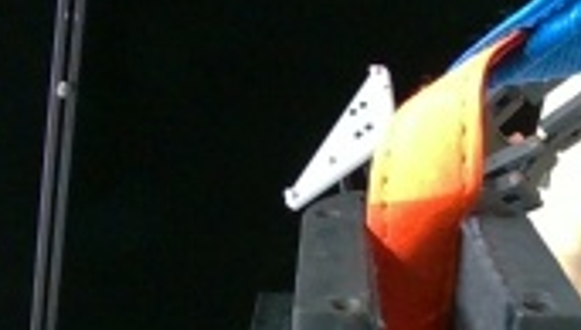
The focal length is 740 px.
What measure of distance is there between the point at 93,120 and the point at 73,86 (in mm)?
66

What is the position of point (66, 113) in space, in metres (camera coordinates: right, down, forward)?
(-0.329, -0.074, 1.126)

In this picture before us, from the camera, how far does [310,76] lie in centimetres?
120.4

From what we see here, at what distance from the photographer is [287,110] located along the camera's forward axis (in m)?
1.214

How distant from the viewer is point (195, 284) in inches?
50.26

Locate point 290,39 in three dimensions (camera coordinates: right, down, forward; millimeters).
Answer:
(3, -197, 1182)

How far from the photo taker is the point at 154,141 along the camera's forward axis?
1189 millimetres

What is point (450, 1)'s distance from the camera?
47.46 inches

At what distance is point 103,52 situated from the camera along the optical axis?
3.723 ft

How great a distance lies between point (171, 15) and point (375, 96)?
0.795 meters

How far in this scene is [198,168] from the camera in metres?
1.217

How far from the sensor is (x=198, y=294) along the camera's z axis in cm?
128.5

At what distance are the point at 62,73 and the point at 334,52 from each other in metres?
0.415

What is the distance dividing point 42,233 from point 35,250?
0.036m

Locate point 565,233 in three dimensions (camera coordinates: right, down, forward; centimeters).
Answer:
(19.0, 4.7, 49.3)

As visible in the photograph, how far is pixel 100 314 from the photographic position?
4.133 feet

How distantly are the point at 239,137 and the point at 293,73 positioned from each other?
0.448 ft
